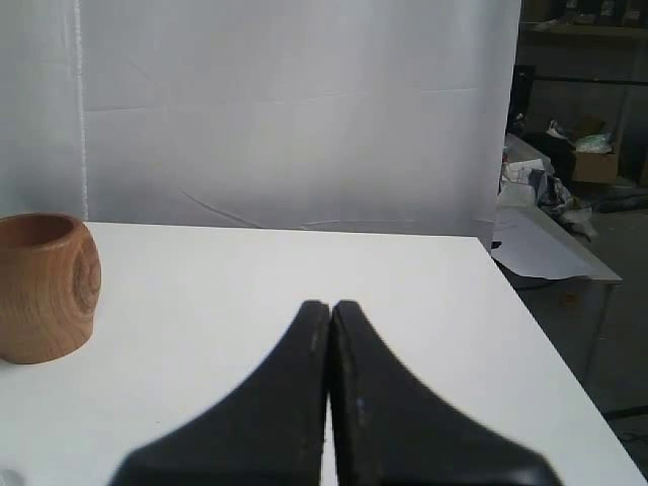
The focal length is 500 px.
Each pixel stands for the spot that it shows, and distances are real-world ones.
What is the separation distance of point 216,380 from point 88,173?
20.21 inches

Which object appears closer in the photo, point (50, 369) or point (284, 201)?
point (50, 369)

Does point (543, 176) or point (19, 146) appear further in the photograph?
point (543, 176)

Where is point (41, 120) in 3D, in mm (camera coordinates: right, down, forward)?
(-424, -154, 759)

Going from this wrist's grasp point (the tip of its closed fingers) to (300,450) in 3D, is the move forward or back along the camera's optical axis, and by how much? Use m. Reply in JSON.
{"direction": "back", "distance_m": 0.063}

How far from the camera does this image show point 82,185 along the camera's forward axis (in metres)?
0.804

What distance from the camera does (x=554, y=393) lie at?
43.7cm

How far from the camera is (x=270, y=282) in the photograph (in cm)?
58.6

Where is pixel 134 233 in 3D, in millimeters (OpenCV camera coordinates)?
(-262, 14, 695)

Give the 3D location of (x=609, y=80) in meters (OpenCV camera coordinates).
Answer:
(1.862, -0.929, 3.279)

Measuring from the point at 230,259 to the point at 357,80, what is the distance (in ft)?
1.098

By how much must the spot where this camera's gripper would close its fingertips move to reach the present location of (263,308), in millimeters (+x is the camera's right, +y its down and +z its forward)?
(-65, 58, 415)

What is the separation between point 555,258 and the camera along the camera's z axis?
0.958m

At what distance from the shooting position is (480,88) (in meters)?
0.752

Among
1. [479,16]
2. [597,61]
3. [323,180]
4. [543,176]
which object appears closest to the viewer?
[479,16]

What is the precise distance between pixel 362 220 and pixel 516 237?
371mm

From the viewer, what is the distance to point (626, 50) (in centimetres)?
320.8

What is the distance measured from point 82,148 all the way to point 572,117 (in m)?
3.392

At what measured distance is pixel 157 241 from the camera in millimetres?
675

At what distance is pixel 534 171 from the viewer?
2.669 m

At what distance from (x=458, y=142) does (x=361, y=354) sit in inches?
29.11

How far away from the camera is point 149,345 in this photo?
468 millimetres

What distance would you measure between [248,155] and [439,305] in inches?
15.69

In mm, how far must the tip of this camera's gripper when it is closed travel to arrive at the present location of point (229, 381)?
336

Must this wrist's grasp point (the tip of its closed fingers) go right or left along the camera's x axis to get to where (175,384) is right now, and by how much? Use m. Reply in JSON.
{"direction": "left", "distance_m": 0.125}

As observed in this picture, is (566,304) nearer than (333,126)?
No

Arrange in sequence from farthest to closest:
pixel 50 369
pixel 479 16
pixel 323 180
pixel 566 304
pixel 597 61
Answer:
pixel 597 61, pixel 566 304, pixel 323 180, pixel 479 16, pixel 50 369
